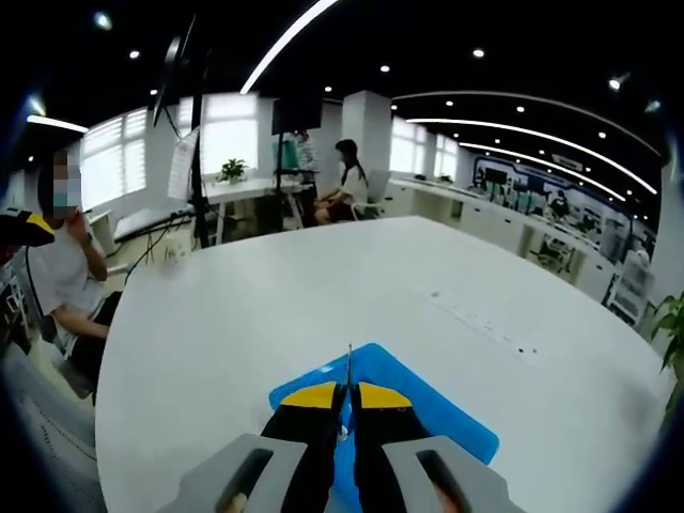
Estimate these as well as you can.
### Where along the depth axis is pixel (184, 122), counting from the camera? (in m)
2.54

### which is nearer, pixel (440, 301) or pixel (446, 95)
pixel (440, 301)

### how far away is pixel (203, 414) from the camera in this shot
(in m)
0.17

